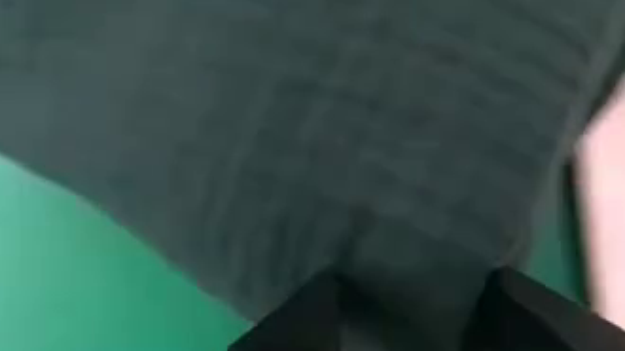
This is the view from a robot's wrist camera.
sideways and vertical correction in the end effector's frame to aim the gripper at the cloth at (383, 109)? The gripper should go 0.004m left and 0.031m up.
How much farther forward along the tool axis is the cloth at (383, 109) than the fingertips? Around 0.024m to go.
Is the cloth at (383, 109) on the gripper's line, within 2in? yes
